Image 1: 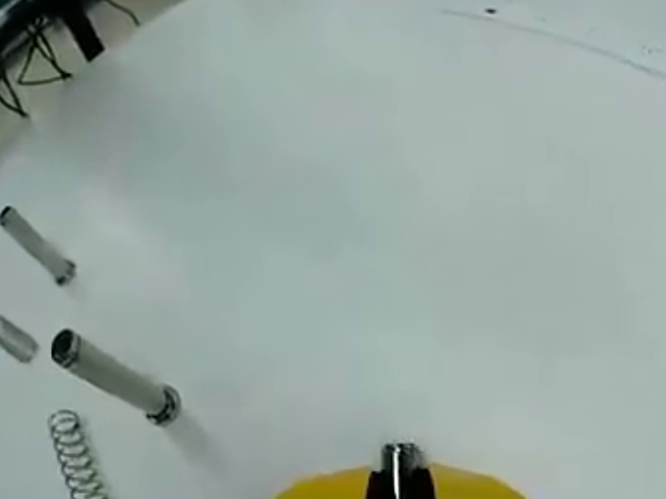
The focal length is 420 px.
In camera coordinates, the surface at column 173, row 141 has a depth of 26.9 cm.
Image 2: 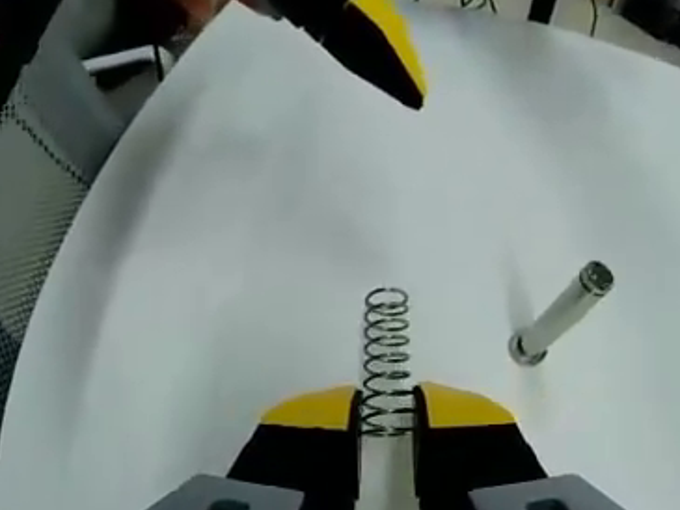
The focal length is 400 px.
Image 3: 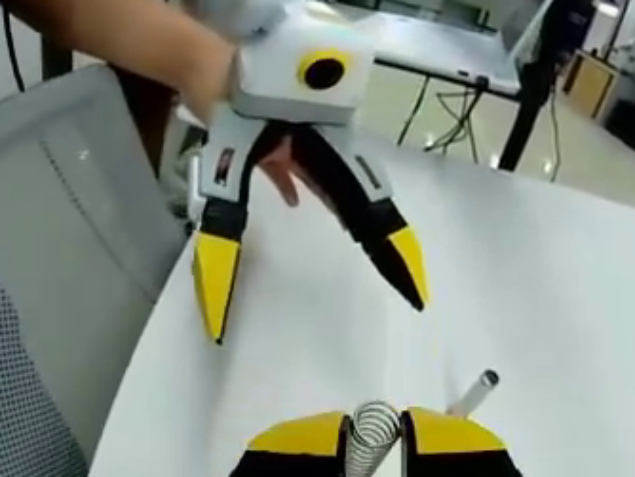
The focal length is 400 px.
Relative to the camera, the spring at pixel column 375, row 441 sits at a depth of 11.5 cm.
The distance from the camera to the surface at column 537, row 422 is 24.5 cm.
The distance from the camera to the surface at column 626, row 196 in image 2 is 20.7 cm.
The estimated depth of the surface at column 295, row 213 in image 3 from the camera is 40.7 cm.
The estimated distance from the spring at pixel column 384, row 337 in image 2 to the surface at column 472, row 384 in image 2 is 3.9 cm.
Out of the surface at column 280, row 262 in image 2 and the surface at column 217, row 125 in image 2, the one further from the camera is the surface at column 217, row 125 in image 2.
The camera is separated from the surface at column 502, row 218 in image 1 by 16.8 cm.
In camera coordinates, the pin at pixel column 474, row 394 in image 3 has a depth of 21.9 cm.
